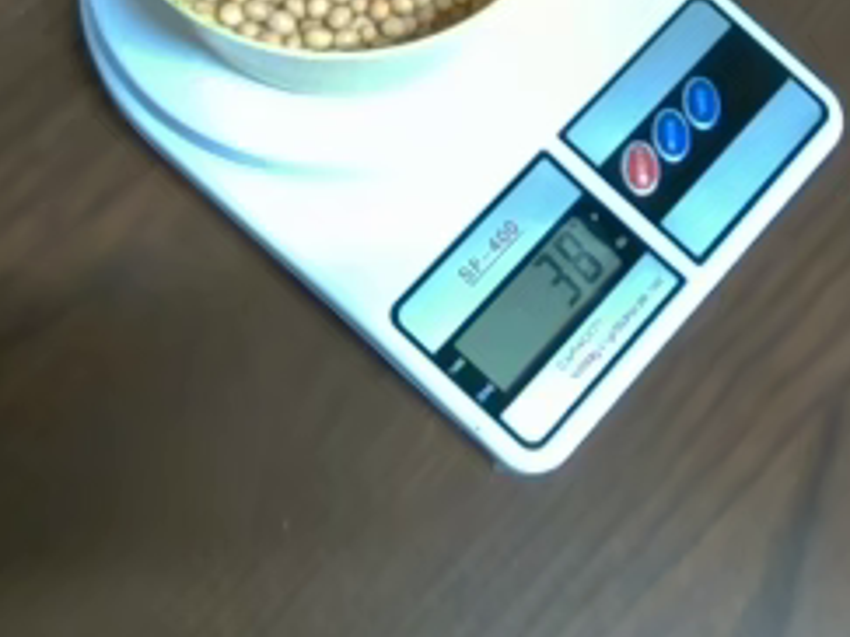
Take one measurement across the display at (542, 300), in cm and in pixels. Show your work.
Physical size ~ 5.0 cm
Opposite edges: (478, 370), (597, 242)
Size in pixels = sqrt((597 - 478)**2 + (370 - 242)**2) = 175 px
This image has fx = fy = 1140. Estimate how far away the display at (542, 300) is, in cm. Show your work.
Distance = focal length * physical size / size in pixels = 1140 * 5.0 / 175 = 32.6 cm
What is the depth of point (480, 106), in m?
0.325
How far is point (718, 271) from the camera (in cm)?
32.4
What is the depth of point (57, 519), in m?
0.307
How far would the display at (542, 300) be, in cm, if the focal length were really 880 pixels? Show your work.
Distance = focal length * physical size / size in pixels = 880 * 5.0 / 175 = 25.1 cm
